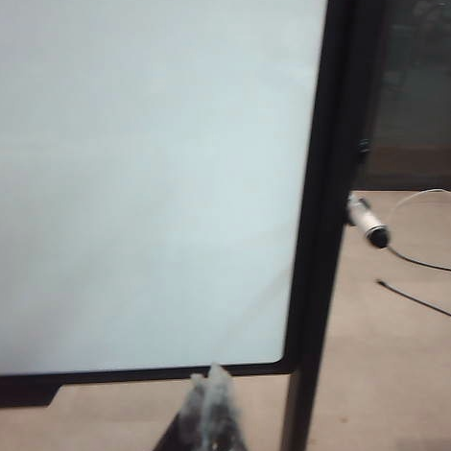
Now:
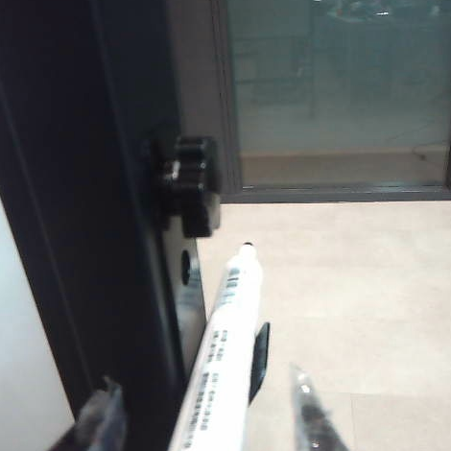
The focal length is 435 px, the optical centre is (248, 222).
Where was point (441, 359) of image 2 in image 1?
[353, 309]
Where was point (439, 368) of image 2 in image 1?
[351, 316]
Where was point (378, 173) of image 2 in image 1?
hidden
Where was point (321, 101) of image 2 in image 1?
hidden
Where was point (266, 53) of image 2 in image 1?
hidden
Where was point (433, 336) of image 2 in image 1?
[346, 293]
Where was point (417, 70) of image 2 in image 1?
hidden
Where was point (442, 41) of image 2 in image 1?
hidden
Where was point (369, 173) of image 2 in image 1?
hidden
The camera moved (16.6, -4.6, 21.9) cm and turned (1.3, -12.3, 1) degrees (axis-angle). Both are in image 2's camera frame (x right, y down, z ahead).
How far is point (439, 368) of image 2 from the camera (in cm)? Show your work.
In image 1: (351, 316)
Lens distortion: small
Without the rotation = (351, 316) rotated by (-1.3, 12.3, -1) degrees = (459, 332)
Shift in y = 332 - 368 = -36 px
Pixels from centre = 332 - 222 = 110 px
Depth = (focal length * move down - pixels from centre * move ahead) / shift = (435 * (-4.6) - 110 * 21.9) / (-36) = (-2001 - 2409) / (-36) = -4410 / (-36) = 122.5 cm
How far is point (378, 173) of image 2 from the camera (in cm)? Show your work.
In image 1: hidden, so can't triangulate
Estimated depth ~ 217.7 cm
